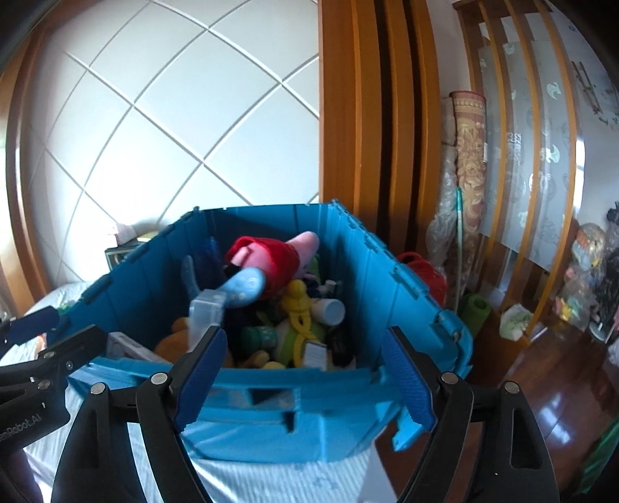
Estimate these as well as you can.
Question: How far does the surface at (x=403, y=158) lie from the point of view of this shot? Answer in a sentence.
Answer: I'd estimate 766 mm.

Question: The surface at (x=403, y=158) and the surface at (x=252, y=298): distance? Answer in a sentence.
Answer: I get 773 mm.

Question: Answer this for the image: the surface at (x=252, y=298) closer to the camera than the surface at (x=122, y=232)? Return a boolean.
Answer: true

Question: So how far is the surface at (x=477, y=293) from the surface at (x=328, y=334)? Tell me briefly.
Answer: Best guess: 1152 mm.

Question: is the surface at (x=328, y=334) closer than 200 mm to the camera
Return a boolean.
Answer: false

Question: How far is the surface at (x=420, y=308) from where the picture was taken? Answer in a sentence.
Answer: I'd estimate 209 mm.

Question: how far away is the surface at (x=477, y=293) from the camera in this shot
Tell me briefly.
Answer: 1077 mm, roughly.

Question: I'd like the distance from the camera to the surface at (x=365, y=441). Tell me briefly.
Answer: Depth: 246 mm.

